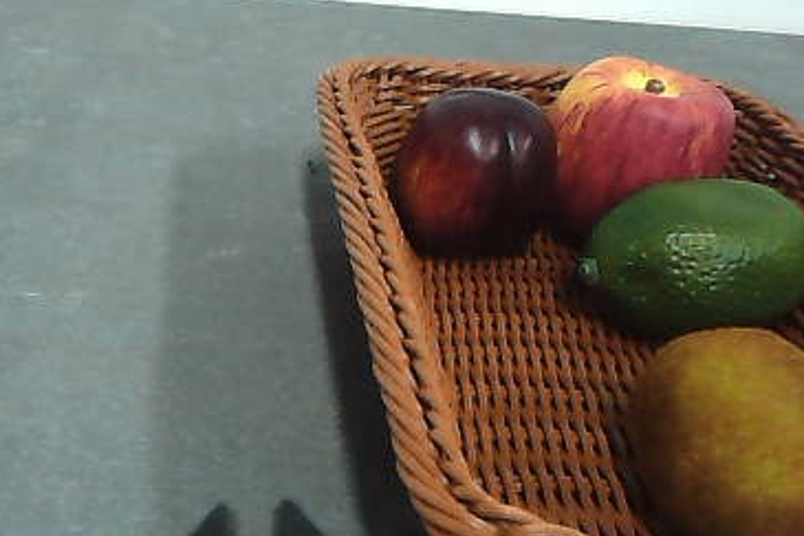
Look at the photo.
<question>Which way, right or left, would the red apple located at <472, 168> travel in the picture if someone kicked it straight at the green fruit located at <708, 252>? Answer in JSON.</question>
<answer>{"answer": "right"}</answer>
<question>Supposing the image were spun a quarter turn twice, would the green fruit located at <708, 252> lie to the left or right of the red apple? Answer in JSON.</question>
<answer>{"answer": "left"}</answer>
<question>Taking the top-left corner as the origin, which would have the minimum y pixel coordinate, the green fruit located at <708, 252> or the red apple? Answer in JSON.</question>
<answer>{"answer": "the red apple"}</answer>
